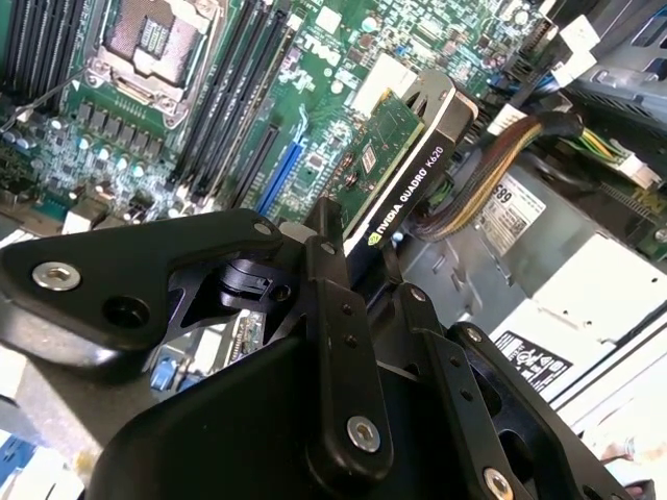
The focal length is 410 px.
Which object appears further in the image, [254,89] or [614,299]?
[254,89]

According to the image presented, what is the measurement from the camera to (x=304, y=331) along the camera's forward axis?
0.092 metres

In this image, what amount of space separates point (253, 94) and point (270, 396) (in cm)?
26.2

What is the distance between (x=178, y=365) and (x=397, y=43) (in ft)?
0.852

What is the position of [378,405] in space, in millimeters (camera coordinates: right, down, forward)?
(8, 27, 70)

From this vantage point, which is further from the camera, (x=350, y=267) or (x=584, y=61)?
(x=584, y=61)

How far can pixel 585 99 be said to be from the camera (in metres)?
0.279

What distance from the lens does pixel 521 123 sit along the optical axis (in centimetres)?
24.2

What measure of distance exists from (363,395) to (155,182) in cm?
30.0

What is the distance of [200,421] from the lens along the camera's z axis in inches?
2.37

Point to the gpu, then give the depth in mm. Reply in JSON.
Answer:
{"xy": [402, 157], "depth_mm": 120}

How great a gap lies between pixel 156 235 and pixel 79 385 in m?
0.034

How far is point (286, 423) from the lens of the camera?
6.7cm

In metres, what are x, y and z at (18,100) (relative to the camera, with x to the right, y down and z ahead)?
(-0.220, -0.104, 0.286)

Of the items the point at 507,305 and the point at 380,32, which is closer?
the point at 507,305

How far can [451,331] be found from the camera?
0.387 feet

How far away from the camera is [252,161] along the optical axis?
0.313m

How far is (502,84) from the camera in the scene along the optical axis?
0.279m
